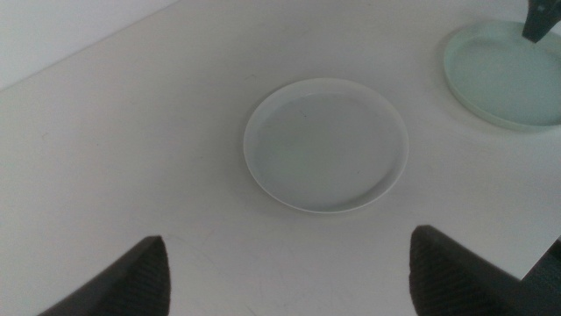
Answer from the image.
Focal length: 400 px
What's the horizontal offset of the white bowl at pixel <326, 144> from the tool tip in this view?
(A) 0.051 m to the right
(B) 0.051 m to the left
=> (A)
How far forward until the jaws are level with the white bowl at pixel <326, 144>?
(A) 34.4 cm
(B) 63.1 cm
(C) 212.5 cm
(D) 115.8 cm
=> (A)
